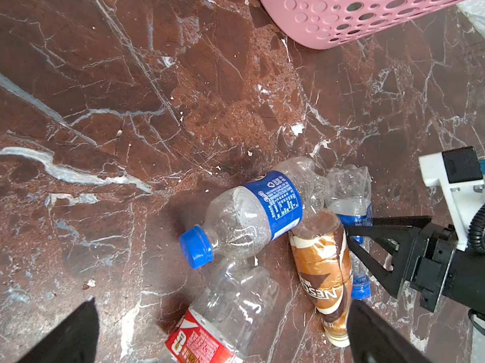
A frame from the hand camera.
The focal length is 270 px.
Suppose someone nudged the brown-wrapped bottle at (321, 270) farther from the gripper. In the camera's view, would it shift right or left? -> right
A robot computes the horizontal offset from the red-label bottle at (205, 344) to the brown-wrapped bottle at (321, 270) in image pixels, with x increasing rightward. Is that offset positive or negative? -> positive
